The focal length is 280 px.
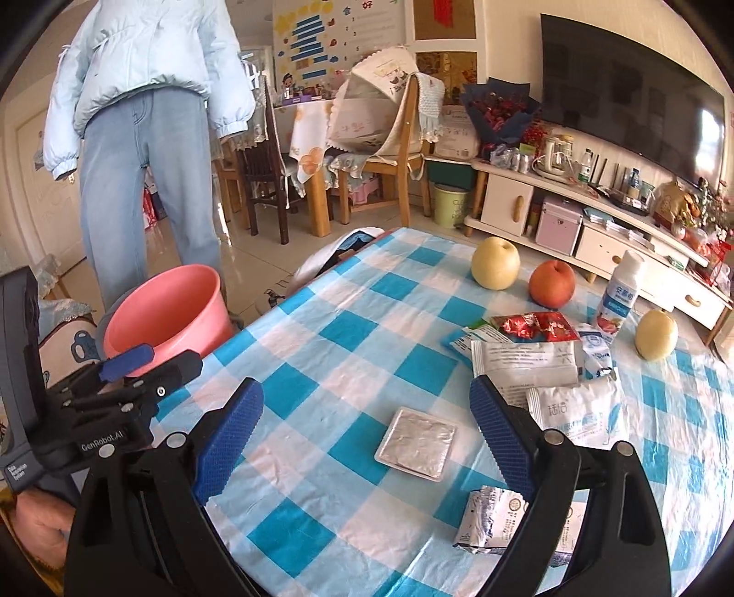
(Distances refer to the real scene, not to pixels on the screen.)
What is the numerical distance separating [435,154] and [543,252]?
0.831 meters

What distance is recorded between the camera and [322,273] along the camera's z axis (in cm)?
49.9

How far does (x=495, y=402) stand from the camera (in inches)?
3.53

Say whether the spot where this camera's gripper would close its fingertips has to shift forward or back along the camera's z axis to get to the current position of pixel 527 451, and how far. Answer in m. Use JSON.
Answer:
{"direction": "back", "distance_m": 0.065}

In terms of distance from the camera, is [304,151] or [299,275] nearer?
[299,275]

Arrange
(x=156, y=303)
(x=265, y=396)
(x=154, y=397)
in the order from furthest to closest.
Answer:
1. (x=156, y=303)
2. (x=265, y=396)
3. (x=154, y=397)

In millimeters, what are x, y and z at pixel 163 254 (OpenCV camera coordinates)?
(-1551, -376, 1698)

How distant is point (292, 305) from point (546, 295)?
37.3 centimetres

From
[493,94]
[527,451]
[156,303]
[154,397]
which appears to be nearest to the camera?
[527,451]

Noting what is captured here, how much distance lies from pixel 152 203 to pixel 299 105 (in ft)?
7.316

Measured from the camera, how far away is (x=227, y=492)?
0.633ft

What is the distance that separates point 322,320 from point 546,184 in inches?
51.26

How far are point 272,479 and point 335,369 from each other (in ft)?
0.462

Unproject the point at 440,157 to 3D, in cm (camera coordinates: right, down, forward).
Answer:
(41.4, -84.3, 144.0)

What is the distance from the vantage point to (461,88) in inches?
50.41

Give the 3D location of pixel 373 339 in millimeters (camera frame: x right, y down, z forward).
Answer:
(6, 43, 345)

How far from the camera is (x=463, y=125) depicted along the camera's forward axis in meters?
1.313

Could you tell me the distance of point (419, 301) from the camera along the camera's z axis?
1.316 ft

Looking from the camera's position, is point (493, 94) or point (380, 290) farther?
point (493, 94)

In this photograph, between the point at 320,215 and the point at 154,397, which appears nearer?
the point at 154,397

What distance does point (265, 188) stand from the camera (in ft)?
5.113

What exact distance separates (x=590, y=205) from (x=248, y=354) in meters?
1.475

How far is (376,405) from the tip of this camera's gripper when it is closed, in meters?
0.158

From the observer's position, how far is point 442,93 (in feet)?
4.003

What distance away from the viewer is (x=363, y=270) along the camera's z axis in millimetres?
466

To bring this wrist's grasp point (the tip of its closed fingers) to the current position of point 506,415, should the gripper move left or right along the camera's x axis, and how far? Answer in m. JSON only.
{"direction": "right", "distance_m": 0.045}

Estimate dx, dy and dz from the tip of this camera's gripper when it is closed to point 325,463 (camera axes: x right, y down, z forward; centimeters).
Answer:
(-4.1, 10.7, 9.6)
